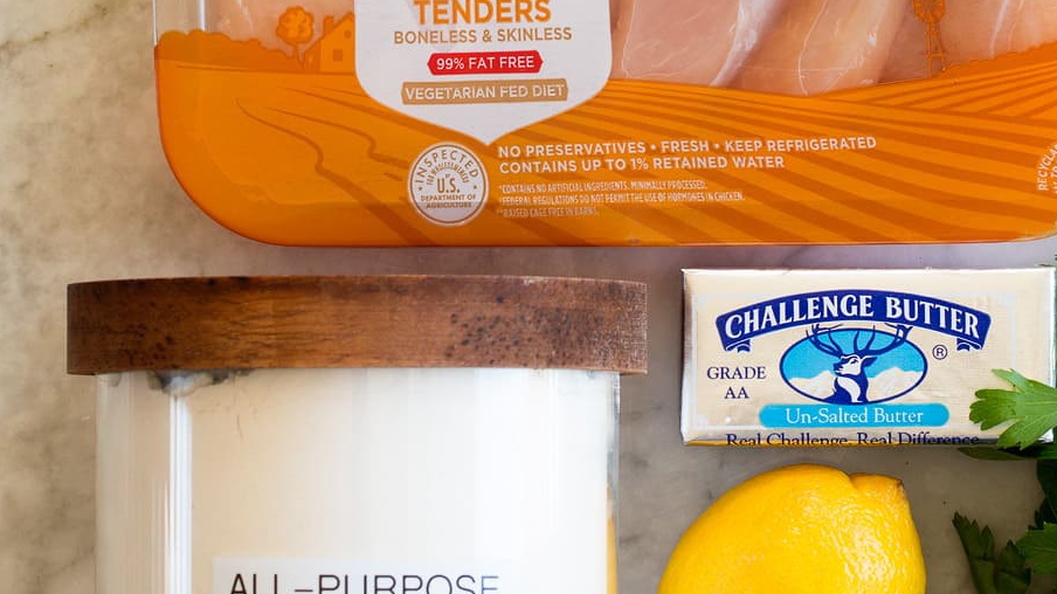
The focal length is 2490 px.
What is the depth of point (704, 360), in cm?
54.1
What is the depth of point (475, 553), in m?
0.483
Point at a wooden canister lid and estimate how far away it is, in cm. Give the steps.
Position in the image: (357, 324)
Endpoints: (67, 324), (642, 320)
Size in the image = √((642 - 67)² + (324 - 320)²) = 575 px
True size ≈ 11.1 cm
Distance from the camera = focal length × true size / size in the image = 2490 × 11.1 / 575 = 48.1 cm
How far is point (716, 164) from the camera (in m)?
0.557
